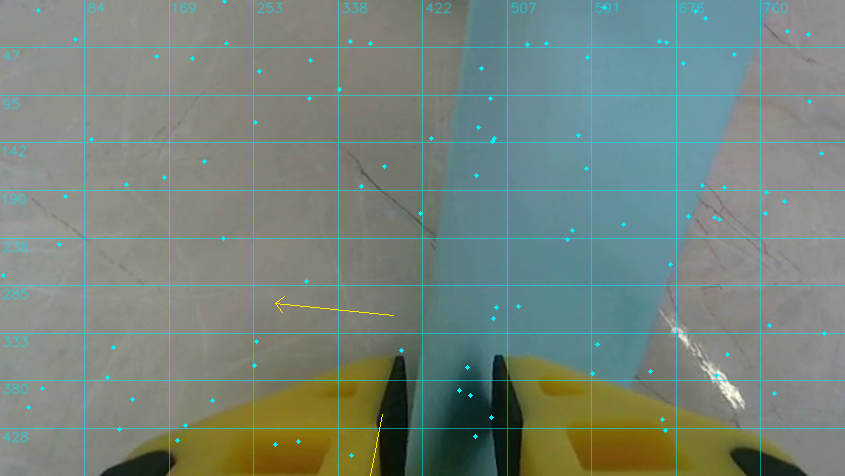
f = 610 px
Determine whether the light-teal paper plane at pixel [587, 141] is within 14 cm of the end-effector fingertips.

Yes

